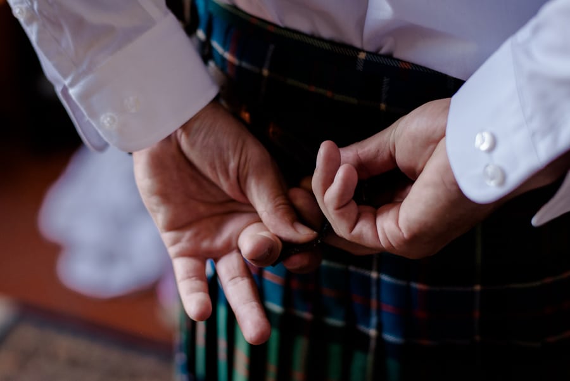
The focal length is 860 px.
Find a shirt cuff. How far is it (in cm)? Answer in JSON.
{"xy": [490, 132], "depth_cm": 56.1}
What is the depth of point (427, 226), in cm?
59.9
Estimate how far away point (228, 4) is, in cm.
72.6
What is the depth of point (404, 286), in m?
0.72
